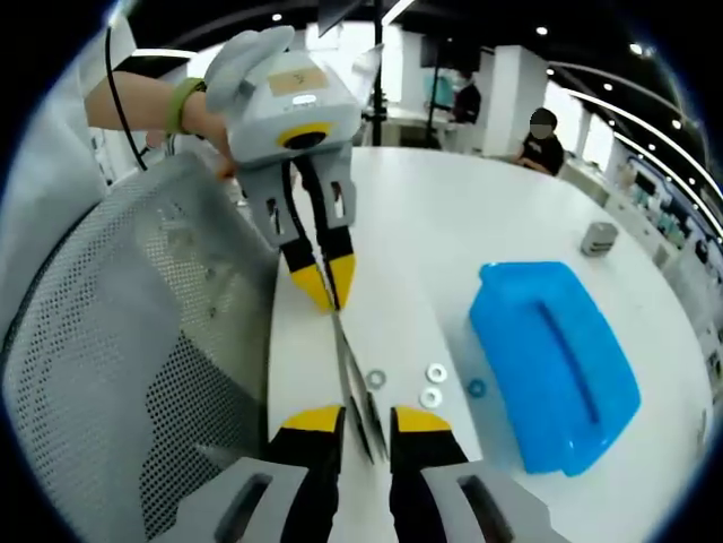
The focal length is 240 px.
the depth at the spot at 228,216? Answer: 20.1 cm from the camera.
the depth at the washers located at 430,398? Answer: 15.5 cm from the camera.
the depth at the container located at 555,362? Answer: 16.5 cm from the camera.
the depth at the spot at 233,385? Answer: 16.1 cm from the camera.
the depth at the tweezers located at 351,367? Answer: 17.2 cm from the camera.
